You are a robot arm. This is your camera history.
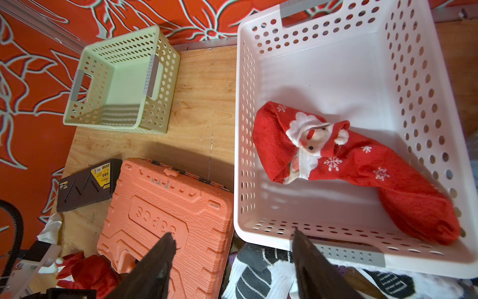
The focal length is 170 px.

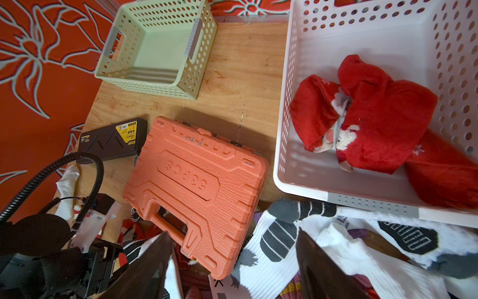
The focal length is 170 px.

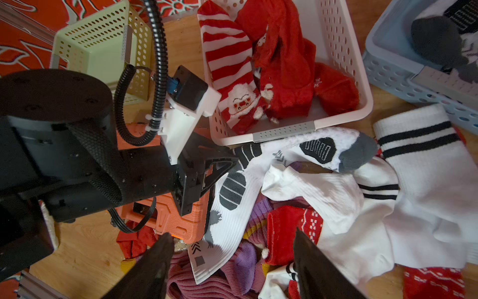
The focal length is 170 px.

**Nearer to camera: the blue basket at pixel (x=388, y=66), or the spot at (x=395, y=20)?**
the blue basket at pixel (x=388, y=66)

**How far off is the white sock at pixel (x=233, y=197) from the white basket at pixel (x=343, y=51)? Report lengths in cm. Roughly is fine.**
26 centimeters

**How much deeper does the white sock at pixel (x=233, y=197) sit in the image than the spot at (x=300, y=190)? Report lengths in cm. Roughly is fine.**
4 centimeters

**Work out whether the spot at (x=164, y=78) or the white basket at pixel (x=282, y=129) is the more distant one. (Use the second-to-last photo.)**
the spot at (x=164, y=78)

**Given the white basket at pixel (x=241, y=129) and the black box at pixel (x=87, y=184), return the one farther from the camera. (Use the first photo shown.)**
the black box

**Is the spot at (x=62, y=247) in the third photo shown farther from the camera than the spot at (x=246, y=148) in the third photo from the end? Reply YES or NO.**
YES

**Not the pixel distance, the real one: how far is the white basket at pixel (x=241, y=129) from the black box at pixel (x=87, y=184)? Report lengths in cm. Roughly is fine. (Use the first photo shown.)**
46 centimeters

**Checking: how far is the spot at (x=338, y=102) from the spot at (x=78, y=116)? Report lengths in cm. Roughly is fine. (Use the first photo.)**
62 centimeters

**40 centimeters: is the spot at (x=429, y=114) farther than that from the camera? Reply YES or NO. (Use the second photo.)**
NO

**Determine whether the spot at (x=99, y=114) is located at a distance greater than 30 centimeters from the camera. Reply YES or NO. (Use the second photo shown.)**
YES

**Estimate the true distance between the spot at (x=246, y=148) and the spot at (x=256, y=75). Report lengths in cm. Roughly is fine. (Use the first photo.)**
14 centimeters

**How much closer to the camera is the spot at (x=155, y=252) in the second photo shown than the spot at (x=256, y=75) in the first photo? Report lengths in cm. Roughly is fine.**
24 centimeters

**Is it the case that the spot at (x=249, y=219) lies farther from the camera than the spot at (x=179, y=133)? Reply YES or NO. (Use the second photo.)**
NO

